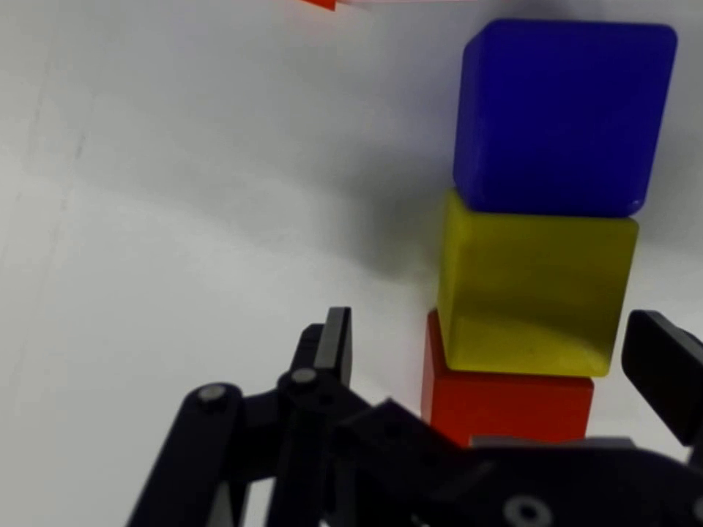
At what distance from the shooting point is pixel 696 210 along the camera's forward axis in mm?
178

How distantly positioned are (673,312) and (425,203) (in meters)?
0.11

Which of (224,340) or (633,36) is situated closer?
(633,36)

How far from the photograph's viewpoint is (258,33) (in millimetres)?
175

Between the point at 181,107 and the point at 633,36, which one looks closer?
the point at 633,36

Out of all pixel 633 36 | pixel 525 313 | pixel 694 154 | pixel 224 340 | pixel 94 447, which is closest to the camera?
pixel 633 36

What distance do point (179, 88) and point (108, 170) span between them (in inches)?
1.66

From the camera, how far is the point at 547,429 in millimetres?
156

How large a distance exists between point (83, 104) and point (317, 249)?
99 millimetres

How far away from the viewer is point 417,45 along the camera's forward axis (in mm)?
171

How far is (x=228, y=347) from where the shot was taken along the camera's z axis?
0.21m

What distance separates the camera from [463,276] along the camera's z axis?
0.469 ft

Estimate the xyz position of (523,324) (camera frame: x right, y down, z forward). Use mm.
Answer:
(51, 18, 145)

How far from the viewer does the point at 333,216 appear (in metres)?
0.19

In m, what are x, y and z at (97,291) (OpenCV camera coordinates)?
(-0.102, 0.011, 0.212)

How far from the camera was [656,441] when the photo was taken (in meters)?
0.21

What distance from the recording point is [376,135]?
0.595ft

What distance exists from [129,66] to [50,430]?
164 millimetres

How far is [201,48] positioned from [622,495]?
17.8 centimetres

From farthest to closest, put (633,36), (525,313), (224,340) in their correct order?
(224,340) > (525,313) > (633,36)

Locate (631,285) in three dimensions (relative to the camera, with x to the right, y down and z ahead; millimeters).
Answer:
(110, 8, 189)

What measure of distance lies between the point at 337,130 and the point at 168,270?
0.288 feet
